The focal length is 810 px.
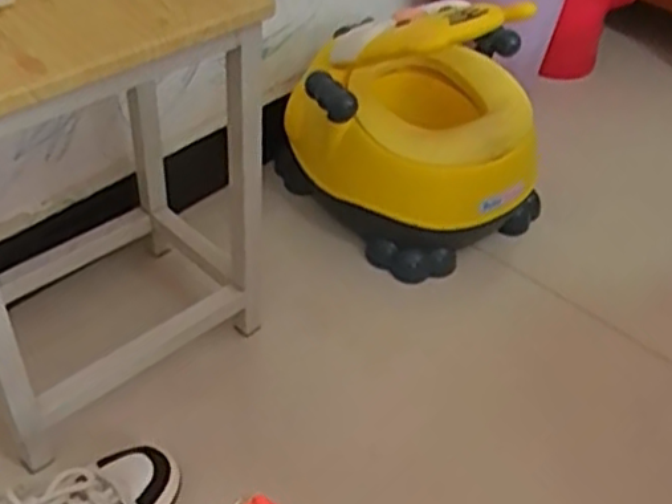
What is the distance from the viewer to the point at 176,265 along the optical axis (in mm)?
1104

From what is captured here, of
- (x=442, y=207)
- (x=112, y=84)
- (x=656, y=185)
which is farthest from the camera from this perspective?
(x=656, y=185)

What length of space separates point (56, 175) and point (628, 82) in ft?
3.58

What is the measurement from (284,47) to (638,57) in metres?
0.76

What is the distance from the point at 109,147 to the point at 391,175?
0.36 metres

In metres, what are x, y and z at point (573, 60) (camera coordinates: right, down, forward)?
(0.433, -0.350, 1.476)

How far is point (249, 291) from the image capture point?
0.97 metres

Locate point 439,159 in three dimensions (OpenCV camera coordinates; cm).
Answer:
(13.2, -11.8, 103.3)

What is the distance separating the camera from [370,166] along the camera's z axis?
3.526 feet

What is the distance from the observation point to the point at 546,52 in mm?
1383

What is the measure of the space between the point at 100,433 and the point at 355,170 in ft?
1.52

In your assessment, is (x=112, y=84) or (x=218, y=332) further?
(x=218, y=332)

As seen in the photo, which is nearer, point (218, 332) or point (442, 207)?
point (218, 332)

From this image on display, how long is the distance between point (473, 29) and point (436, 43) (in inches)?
2.53

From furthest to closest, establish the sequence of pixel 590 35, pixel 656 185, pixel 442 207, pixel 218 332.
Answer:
pixel 590 35 > pixel 656 185 > pixel 442 207 > pixel 218 332

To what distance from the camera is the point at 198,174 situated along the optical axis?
1140mm

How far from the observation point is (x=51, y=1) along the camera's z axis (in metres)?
0.67

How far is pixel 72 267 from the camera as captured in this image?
101.0 cm

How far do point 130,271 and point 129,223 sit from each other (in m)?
0.07

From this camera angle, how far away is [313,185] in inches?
45.35

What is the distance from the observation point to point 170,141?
1.07 metres

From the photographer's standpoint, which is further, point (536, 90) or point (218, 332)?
point (536, 90)

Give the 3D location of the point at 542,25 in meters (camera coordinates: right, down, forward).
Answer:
(0.335, -0.366, 1.312)
